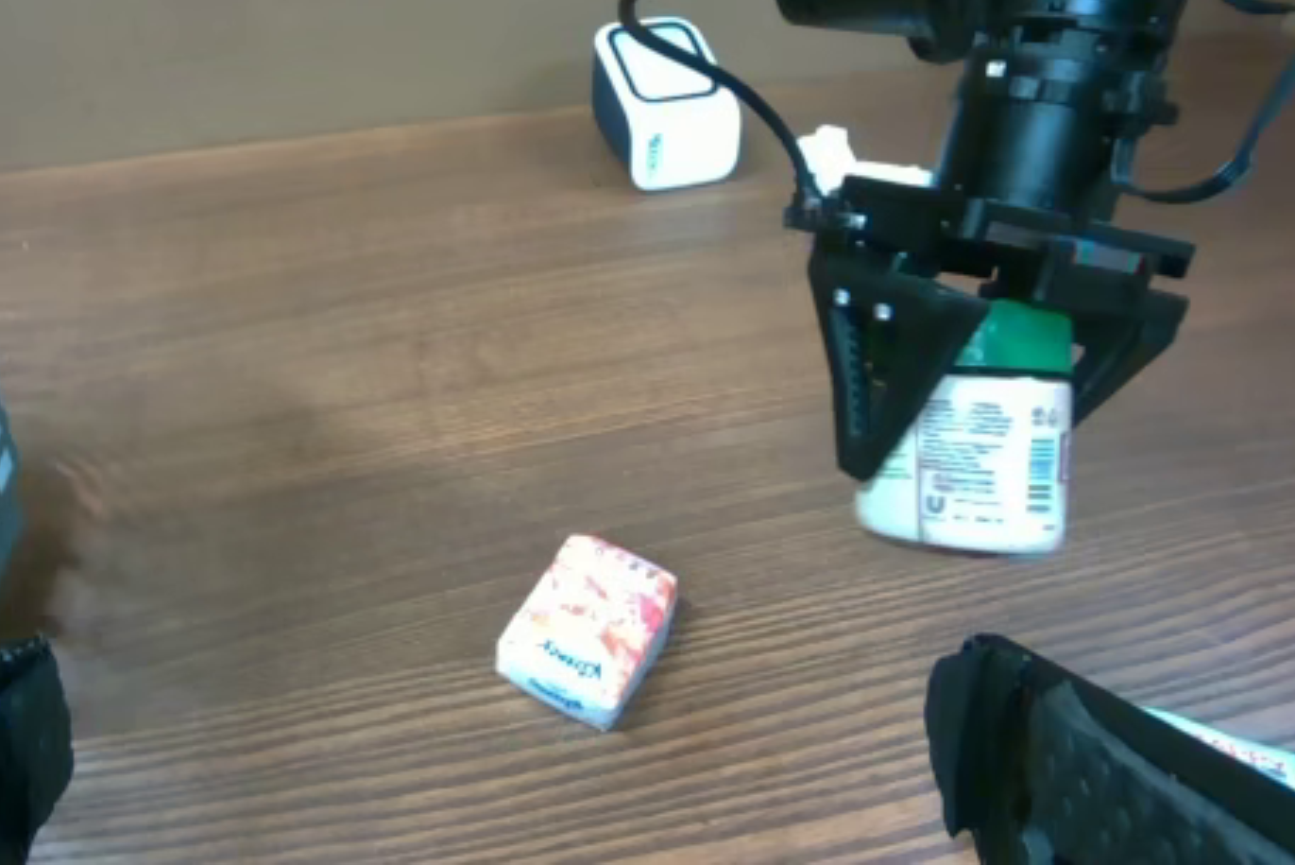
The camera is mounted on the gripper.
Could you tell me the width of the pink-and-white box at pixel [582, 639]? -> 0.060 meters
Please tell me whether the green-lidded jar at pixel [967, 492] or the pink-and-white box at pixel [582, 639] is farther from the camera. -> The pink-and-white box
